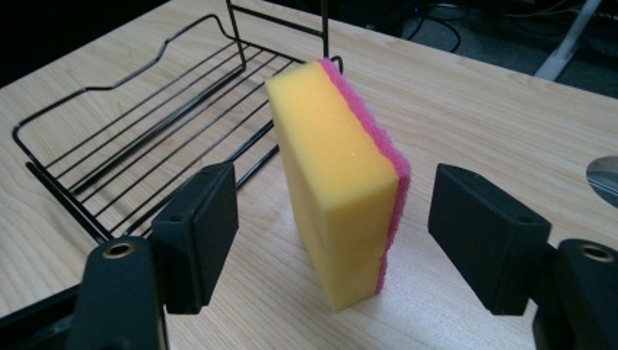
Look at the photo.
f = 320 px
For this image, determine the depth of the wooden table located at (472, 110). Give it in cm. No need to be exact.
26 cm
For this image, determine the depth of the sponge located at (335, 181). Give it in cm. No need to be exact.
9 cm
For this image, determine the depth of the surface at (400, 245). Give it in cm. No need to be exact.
19 cm
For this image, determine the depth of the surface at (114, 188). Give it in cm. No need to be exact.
25 cm
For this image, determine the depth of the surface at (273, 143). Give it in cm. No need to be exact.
26 cm
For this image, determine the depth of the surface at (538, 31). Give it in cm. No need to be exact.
144 cm
